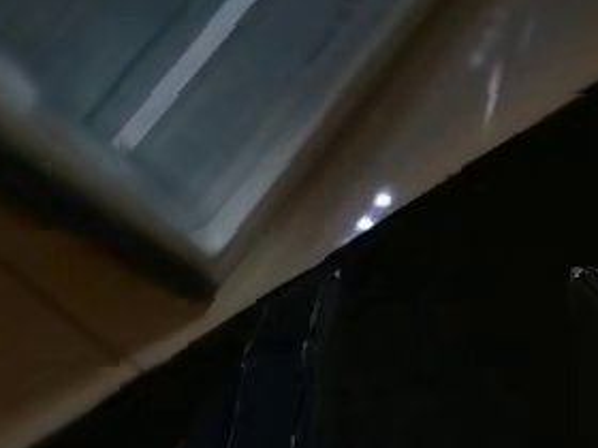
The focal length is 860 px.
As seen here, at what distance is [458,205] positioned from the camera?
0.684 metres

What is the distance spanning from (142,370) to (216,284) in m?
0.089

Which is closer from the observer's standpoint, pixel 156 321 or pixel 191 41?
pixel 191 41

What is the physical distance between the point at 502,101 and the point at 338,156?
146 millimetres

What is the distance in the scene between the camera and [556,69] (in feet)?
2.293

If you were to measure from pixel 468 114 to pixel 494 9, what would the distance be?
0.323 feet

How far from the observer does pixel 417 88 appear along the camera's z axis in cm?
70.9

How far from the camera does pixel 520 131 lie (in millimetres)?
691

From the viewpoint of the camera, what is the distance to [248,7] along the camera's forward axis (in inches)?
17.89

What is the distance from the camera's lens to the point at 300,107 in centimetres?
62.6

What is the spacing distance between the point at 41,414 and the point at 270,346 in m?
0.644

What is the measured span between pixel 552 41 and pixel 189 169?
33.7 centimetres

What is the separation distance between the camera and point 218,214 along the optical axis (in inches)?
24.55

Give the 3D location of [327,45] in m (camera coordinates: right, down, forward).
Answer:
(0.022, -0.129, 0.610)

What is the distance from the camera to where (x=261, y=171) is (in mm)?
629

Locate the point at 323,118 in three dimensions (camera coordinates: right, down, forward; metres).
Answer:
(0.020, -0.081, 0.645)

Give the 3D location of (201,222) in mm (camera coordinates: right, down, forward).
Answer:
(-67, -1, 609)

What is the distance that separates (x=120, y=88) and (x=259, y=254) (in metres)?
0.266

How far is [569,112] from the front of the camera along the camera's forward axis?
68.9 centimetres
